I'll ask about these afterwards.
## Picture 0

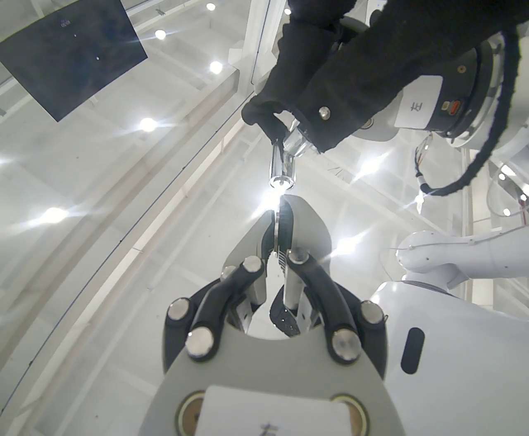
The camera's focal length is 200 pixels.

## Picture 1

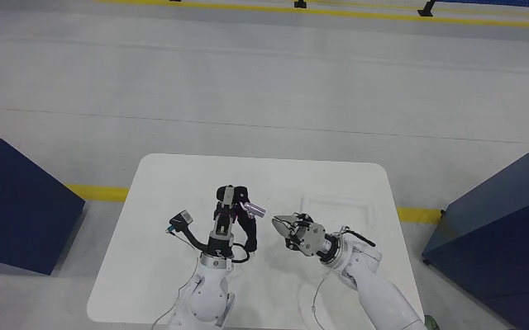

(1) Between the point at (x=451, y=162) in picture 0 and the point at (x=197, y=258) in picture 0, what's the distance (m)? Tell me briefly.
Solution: I get 5.58 m.
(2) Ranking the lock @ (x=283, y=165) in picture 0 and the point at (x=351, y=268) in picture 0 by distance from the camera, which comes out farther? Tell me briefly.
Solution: It would be the point at (x=351, y=268) in picture 0.
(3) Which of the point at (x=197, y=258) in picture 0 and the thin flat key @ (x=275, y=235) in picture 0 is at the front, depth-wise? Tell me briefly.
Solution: Closer: the thin flat key @ (x=275, y=235) in picture 0
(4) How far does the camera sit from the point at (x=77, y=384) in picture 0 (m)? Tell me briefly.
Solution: It's 2.58 m away.
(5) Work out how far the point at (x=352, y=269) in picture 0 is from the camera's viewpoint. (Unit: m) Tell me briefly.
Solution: Roughly 3.80 m from the viewpoint.
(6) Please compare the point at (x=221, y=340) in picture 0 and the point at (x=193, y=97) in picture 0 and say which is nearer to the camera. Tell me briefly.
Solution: The point at (x=221, y=340) in picture 0, I think.
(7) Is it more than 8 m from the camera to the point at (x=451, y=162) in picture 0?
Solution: nope
